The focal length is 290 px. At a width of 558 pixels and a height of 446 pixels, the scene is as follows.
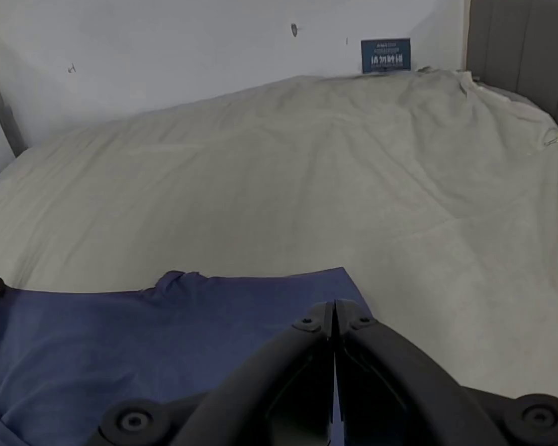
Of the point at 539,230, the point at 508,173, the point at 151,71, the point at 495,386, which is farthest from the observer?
the point at 151,71

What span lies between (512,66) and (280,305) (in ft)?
2.383

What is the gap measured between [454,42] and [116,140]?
3.912ft

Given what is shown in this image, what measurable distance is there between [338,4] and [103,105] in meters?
1.028

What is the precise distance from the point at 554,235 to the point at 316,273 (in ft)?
0.980

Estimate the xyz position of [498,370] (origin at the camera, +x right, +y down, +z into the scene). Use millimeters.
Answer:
(185, 145, 184)

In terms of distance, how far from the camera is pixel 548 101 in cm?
35.6

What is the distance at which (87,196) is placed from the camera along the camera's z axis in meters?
0.559

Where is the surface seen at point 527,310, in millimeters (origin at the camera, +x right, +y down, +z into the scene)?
(238, 101, 204)

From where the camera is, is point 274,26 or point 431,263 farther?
point 274,26

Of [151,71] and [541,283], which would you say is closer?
[541,283]

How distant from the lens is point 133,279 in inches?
14.45

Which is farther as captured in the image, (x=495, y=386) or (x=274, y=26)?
(x=274, y=26)

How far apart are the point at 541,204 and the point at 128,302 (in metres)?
0.555

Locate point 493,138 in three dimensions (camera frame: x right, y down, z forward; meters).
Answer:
(0.377, -0.141, 0.390)

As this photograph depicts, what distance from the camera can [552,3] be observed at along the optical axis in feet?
0.823

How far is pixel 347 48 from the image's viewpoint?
2.690ft

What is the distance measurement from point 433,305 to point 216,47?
99.2 cm

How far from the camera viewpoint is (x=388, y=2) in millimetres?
685

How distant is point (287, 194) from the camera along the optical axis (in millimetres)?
421

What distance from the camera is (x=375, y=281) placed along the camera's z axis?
0.945 ft

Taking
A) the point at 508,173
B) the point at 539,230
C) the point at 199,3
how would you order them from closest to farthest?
the point at 539,230 < the point at 508,173 < the point at 199,3

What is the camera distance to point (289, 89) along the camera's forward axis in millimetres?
798
